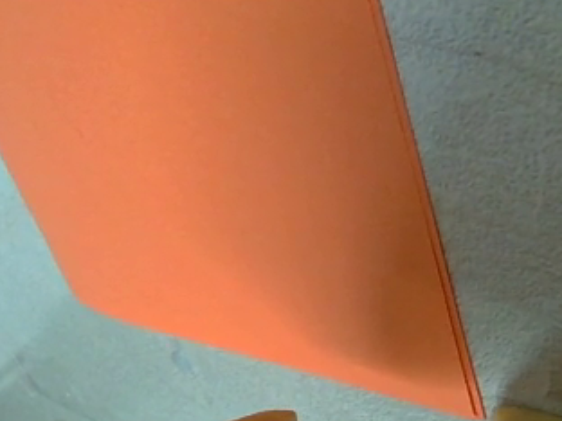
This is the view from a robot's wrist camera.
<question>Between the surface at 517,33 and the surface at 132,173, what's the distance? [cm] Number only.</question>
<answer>7.6</answer>
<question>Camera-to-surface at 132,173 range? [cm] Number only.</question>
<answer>11.9</answer>
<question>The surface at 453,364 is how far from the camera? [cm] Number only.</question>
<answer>9.0</answer>
